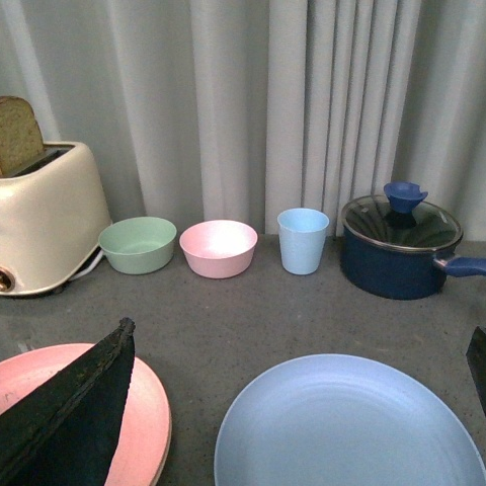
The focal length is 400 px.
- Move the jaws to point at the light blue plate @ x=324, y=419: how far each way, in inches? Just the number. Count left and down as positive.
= -1.9, 10.5
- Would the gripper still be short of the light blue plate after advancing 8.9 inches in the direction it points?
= nope
